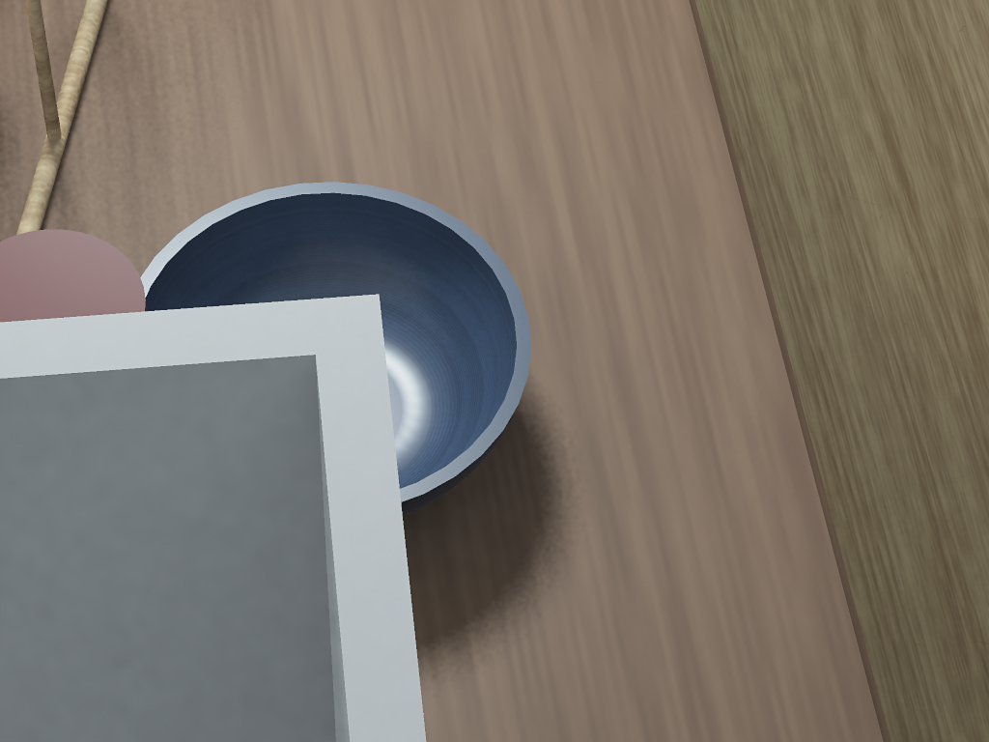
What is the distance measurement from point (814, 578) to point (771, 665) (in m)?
0.023

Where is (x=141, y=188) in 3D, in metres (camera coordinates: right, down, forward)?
(-0.079, -0.041, 0.659)

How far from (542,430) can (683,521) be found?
0.037 m

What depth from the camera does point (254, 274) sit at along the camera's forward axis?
2.062 ft

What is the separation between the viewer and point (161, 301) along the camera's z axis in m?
0.613

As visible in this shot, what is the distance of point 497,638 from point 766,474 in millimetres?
69

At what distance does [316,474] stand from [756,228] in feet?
4.399

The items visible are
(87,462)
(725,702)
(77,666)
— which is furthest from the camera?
(725,702)

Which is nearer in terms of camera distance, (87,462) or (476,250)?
(87,462)

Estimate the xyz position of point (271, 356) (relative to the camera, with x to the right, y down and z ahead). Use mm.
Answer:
(-27, -2, 362)

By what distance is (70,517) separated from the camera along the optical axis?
1.266 feet

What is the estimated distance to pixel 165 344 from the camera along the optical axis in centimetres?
36.3

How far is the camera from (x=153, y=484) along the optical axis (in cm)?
38.2

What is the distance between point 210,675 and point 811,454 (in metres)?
0.227

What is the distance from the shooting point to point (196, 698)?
0.428 metres

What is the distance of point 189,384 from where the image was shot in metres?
0.364

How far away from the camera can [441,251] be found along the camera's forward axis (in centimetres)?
62.3

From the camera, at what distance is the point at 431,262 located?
0.625 m

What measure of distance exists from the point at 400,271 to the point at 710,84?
0.318 feet

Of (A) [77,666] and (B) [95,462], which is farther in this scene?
(A) [77,666]

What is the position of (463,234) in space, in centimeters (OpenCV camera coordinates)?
(-0.7, -2.9, 61.7)

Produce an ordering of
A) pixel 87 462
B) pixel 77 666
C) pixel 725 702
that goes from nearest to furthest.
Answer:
pixel 87 462 < pixel 77 666 < pixel 725 702
